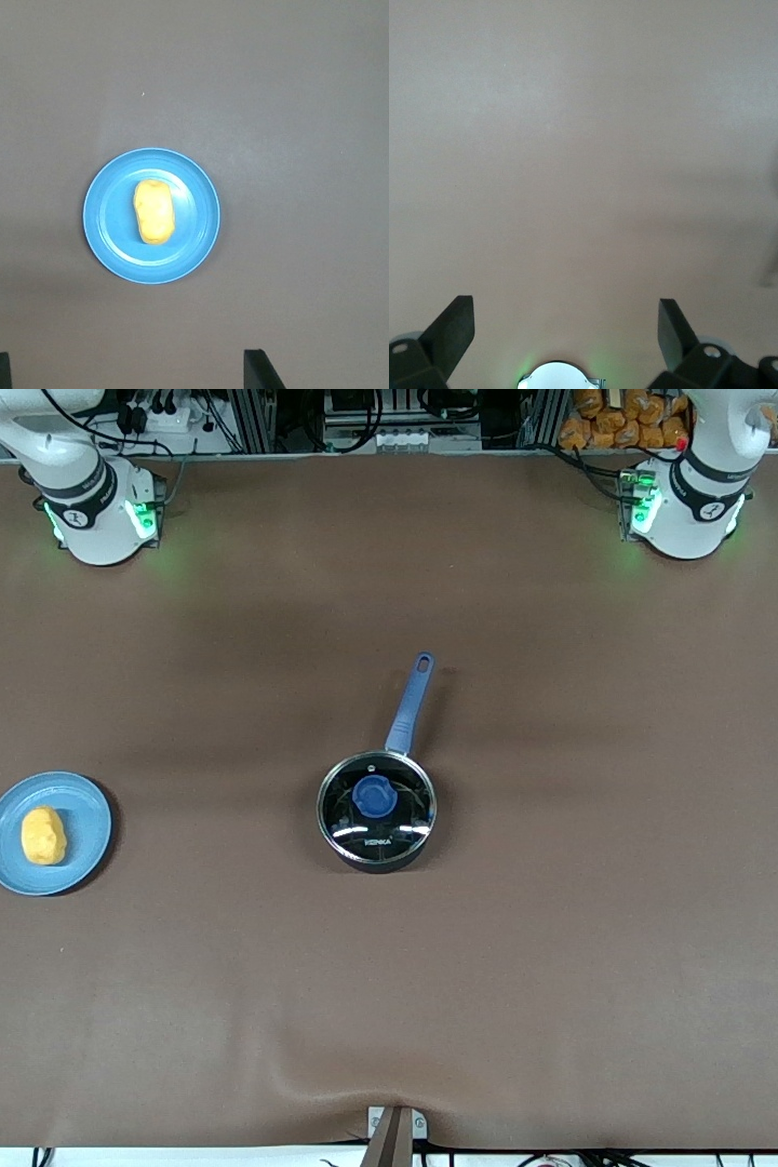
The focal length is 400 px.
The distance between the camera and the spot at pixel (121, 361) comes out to 584 millimetres.
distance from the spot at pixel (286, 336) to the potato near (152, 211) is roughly 294 millimetres
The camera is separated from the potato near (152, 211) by 537 millimetres.
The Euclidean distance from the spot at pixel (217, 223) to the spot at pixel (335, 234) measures 190 millimetres.
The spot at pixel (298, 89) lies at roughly 616 millimetres from the camera.
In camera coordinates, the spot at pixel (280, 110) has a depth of 612 millimetres.
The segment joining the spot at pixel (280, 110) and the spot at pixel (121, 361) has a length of 451 millimetres.
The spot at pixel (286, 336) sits 622 millimetres from the camera.
